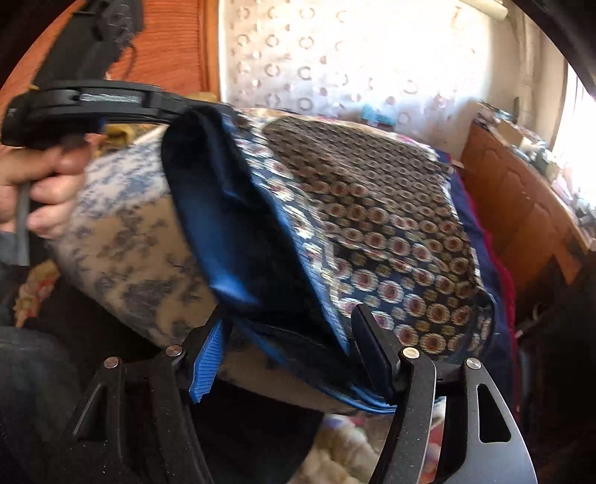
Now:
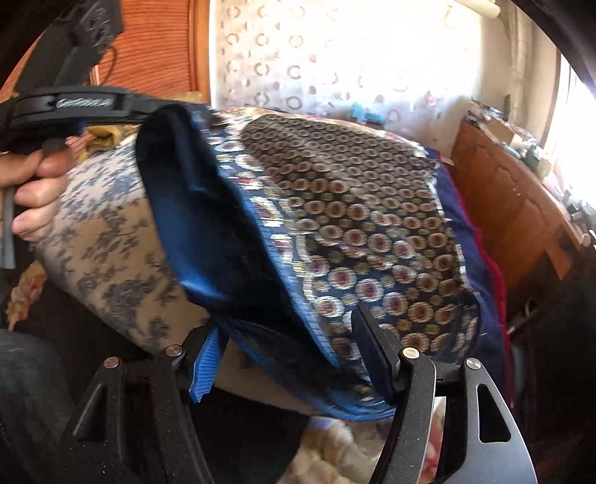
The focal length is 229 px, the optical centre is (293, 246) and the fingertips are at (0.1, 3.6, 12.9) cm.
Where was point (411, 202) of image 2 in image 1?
[427, 206]
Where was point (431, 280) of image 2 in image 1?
[448, 283]
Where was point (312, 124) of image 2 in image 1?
[328, 126]
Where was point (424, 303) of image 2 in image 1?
[441, 305]
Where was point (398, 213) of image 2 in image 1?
[415, 217]
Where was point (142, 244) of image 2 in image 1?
[161, 244]
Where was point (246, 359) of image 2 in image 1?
[269, 361]
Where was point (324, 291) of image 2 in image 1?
[348, 293]
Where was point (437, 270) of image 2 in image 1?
[454, 273]
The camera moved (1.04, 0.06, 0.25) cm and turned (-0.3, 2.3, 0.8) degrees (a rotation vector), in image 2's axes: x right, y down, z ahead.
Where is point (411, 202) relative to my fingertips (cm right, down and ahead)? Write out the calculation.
In image 1: (427, 206)
Lens distortion: too large to triangulate
Depth ≈ 19.9 cm
Right of the camera ≈ 11.5 cm
Down from the camera ≈ -4.3 cm
From the fingertips = (right, down, depth) - fingertips = (11.5, -4.3, 19.9) - (0.1, 3.6, 12.9) = (11.4, -7.9, 7.0) cm
If I closed now, would that point be between the fingertips? no
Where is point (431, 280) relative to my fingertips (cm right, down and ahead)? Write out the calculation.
In image 1: (448, 283)
Lens distortion: too large to triangulate
Depth ≈ 14.3 cm
Right of the camera ≈ 10.1 cm
Down from the camera ≈ 2.5 cm
From the fingertips = (right, down, depth) - fingertips = (10.1, 2.5, 14.3) - (0.1, 3.6, 12.9) = (10.0, -1.1, 1.4) cm
If I closed now, would that point be between the fingertips? no
